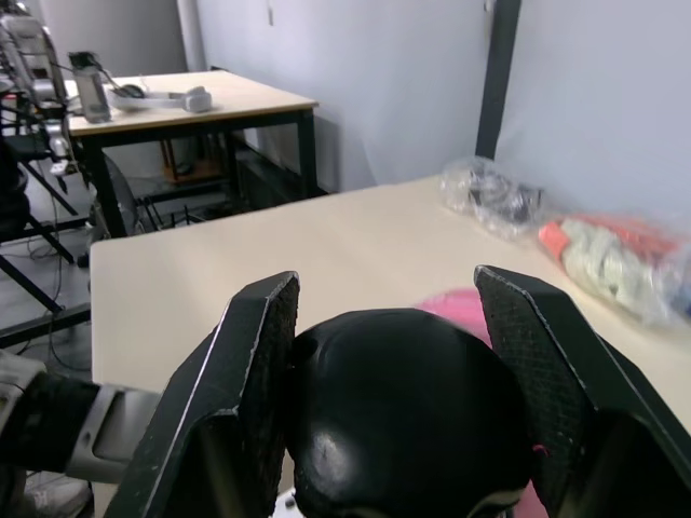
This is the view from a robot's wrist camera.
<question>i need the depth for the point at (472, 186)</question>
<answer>78.3cm</answer>
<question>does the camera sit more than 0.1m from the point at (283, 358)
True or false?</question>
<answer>False</answer>
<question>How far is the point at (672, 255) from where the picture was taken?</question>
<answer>55.2cm</answer>
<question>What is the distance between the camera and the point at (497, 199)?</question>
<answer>77.1cm</answer>
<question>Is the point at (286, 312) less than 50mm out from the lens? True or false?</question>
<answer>False</answer>
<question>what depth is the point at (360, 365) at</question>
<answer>7.3cm</answer>
